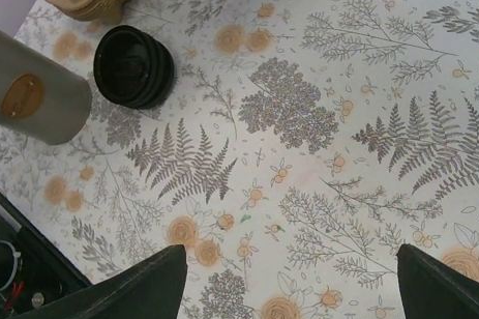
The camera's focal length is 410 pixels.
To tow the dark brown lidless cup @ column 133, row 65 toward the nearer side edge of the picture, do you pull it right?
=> No
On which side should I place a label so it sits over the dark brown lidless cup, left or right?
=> Left
